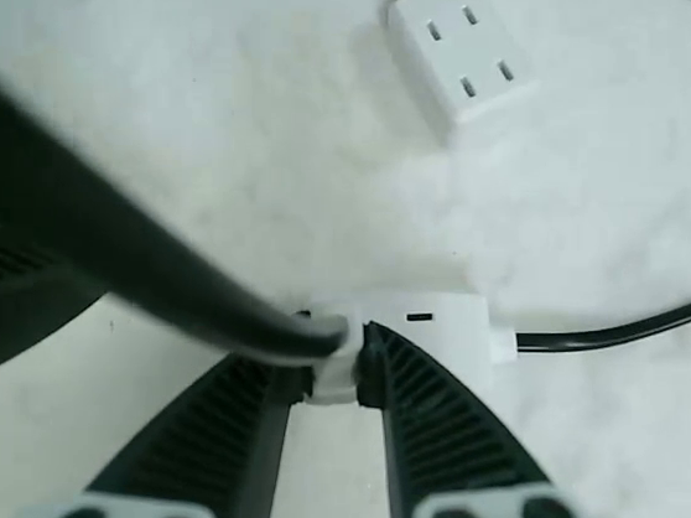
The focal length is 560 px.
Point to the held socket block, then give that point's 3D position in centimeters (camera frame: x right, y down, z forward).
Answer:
(432, 326), at (2.3, 1.8, 14.7)

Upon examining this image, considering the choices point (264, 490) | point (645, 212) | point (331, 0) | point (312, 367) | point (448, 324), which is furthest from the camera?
point (331, 0)

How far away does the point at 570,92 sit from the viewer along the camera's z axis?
18.8 centimetres

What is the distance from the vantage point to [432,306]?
14.9cm

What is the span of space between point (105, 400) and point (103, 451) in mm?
14

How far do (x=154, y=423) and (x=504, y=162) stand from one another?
134 millimetres

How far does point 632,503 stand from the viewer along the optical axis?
0.151 metres

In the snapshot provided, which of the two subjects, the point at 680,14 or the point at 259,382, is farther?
the point at 680,14

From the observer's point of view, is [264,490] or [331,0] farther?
[331,0]

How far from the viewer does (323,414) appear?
163 millimetres

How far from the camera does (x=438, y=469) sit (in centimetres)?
8.7

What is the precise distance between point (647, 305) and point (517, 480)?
106 mm

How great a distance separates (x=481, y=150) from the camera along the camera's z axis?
0.183 m

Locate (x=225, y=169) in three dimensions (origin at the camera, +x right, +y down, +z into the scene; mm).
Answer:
(-41, -30, 191)

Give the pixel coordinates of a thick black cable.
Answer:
(102, 229)

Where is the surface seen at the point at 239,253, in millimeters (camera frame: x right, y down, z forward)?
(-34, -2, 181)

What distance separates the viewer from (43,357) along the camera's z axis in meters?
0.173

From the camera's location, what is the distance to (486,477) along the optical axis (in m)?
0.085

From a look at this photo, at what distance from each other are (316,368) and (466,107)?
0.308 ft
